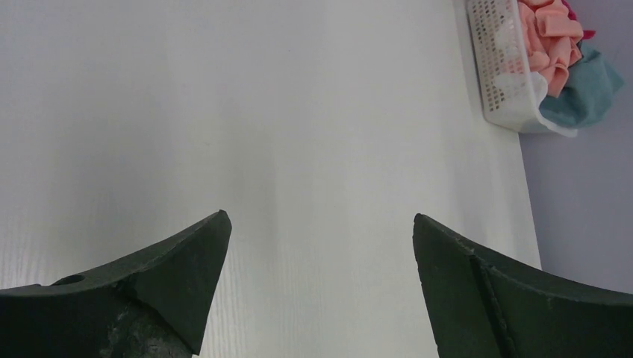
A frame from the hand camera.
| the surface at column 11, row 264 / the surface at column 96, row 75 distance | 14.0 cm |
| estimated depth of the surface at column 290, row 233 | 32.4 cm |
| the surface at column 581, row 58 depth estimate | 59.8 cm |
| closest to lens, the surface at column 96, row 75 or the surface at column 300, row 182 | the surface at column 96, row 75 |
| camera range to the surface at column 239, row 298 | 28.1 cm |
| the surface at column 581, row 58 to the surface at column 300, row 182 straight line | 61.5 cm |
| camera-to-surface at column 11, row 264 distance | 19.5 cm |
